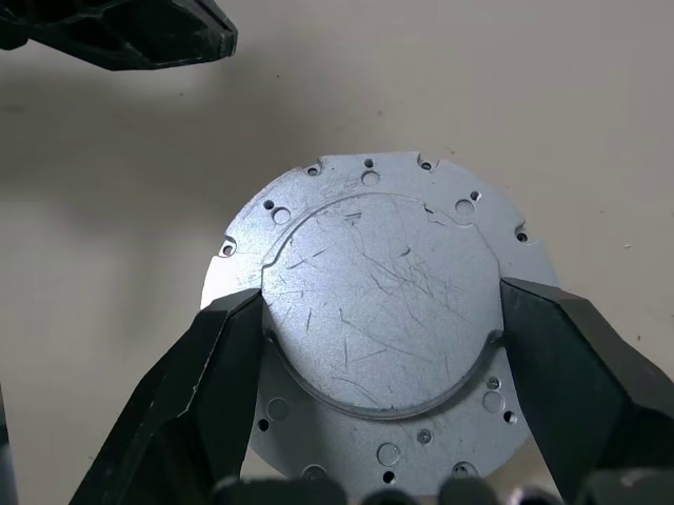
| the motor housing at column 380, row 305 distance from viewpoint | 9.6 cm |
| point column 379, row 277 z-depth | 9.7 cm |
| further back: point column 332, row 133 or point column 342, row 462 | Point column 332, row 133 |
